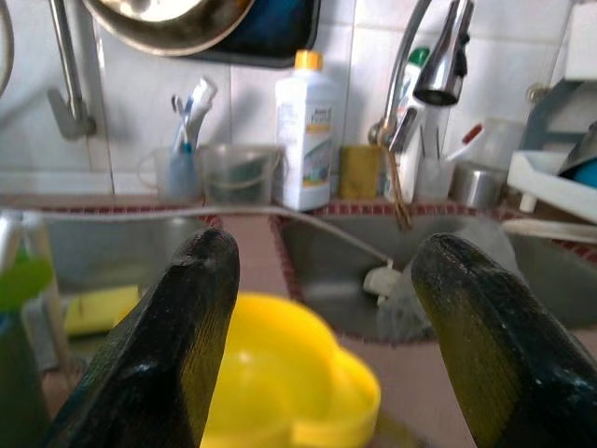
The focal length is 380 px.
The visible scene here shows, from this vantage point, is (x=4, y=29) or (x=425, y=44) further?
(x=425, y=44)

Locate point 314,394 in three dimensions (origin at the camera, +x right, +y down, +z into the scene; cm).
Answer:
(0.7, 9.1, 19.8)

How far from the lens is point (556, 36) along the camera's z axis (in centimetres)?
65.5

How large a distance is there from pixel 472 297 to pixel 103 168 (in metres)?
0.639

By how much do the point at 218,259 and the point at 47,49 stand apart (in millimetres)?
611

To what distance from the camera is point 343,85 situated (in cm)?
62.0

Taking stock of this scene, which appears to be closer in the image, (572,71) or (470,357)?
(470,357)

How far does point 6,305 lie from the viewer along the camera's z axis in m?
0.148

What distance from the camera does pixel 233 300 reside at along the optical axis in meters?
0.100

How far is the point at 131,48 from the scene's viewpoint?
0.546m

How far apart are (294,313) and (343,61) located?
0.498 meters

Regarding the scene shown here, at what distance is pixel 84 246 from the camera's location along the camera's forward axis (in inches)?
21.46

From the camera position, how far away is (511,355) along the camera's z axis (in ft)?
0.202

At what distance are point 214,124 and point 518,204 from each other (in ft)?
1.776

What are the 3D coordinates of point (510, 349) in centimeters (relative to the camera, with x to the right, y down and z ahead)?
(3.5, 2.1, 6.2)

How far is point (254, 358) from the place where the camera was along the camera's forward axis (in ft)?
0.755

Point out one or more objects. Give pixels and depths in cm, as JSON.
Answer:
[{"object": "yellow cup", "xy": [289, 372], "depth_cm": 21.7}]
